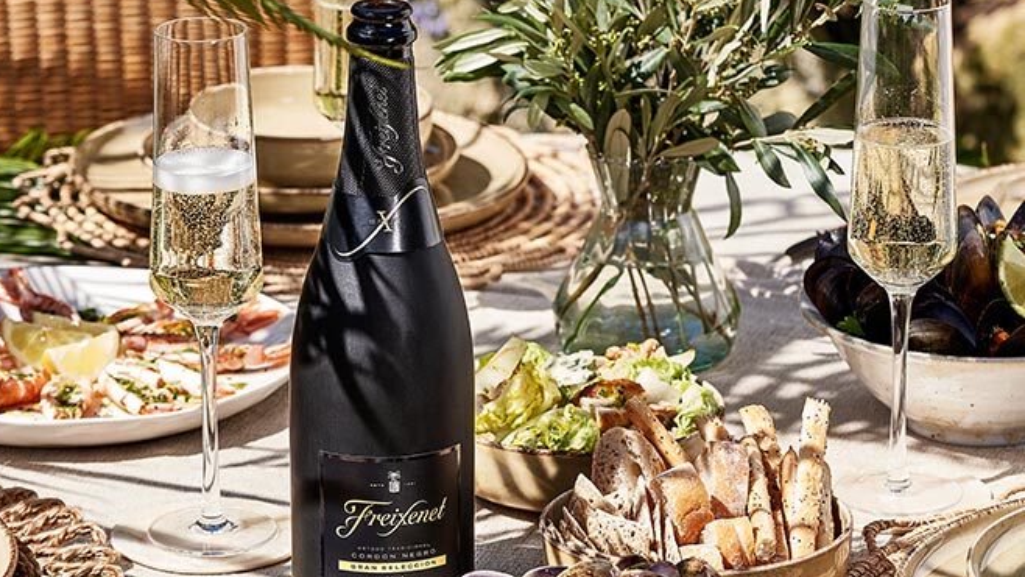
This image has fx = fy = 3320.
Please tell me whether the braided jute placemat located at (472, 248) or the white ceramic plate located at (19, 424) is farther from the camera.
The braided jute placemat.

How long is the champagne flute located at (207, 256), as best you can tell? A rough figure will do.
1 foot.

